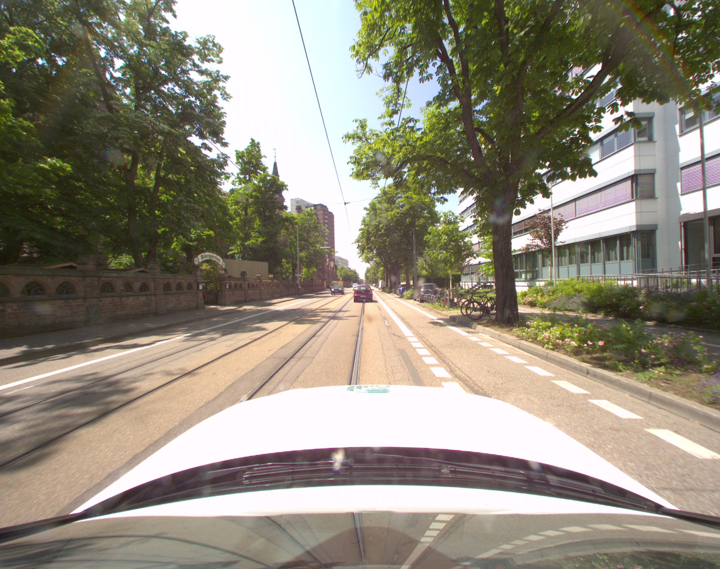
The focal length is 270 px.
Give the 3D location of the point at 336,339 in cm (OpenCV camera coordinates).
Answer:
(-81, 157, 752)

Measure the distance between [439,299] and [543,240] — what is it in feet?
25.3

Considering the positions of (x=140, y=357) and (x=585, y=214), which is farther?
(x=585, y=214)

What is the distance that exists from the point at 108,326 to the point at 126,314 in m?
1.34

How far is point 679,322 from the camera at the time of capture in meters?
7.61

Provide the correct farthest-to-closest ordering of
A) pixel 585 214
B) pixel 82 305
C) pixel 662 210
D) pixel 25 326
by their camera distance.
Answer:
pixel 585 214
pixel 662 210
pixel 82 305
pixel 25 326

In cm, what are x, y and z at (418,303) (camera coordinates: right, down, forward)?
(391, 148, 1958)

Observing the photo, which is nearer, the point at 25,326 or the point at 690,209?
the point at 25,326

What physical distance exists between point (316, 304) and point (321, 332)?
1305 centimetres

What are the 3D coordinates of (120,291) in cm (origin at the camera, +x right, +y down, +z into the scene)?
(-1135, 38, 1252)

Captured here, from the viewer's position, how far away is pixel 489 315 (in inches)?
401

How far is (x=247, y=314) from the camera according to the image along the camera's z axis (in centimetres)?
1609

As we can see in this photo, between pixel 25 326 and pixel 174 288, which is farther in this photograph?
pixel 174 288

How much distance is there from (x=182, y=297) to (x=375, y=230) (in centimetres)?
1859

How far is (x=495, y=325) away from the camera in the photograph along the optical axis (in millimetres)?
8573

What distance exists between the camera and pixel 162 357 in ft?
21.0

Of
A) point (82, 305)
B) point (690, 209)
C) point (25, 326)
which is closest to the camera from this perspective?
point (25, 326)

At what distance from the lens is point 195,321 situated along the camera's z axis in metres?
13.6

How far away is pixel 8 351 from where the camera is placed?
735cm

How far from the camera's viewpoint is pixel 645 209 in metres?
14.8

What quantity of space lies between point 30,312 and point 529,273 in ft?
103

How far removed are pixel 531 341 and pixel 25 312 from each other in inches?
609

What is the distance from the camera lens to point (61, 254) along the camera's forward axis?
1519 centimetres
